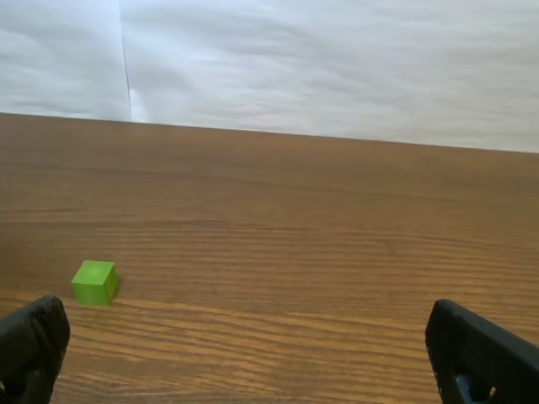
Operator: Tell me if the green cube is wider than 5.3 cm. Answer in JSON.
Robot: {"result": false}
